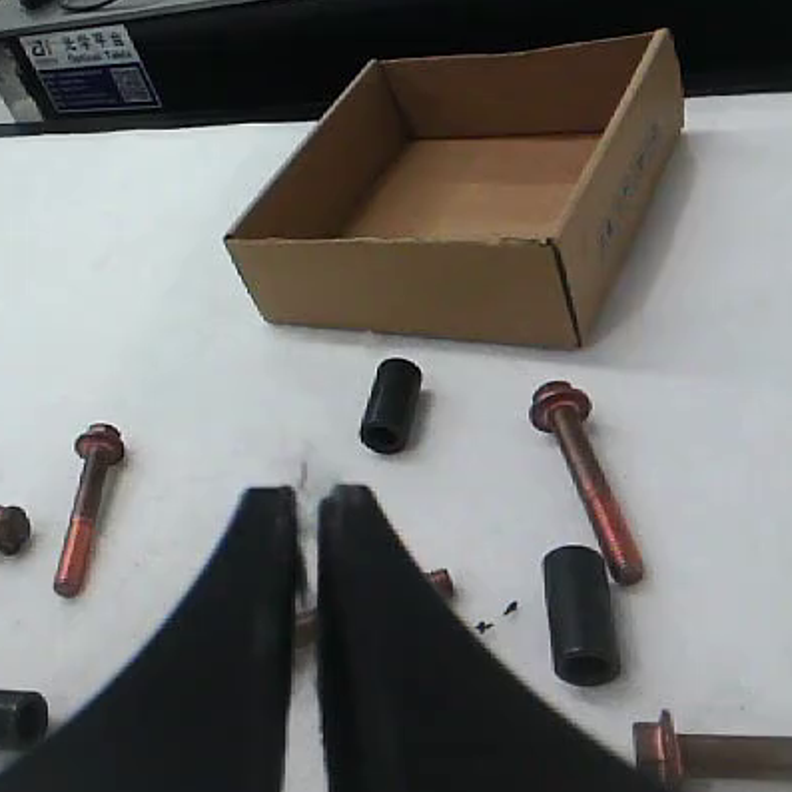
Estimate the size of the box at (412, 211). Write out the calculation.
Actual span ~ 18.2 cm
Endpoints: (231, 231), (655, 185)
Span in pixels = sqrt((655 - 231)**2 + (231 - 185)**2) = 426 px
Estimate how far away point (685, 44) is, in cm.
51.2
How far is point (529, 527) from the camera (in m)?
0.308
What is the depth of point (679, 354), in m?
0.346
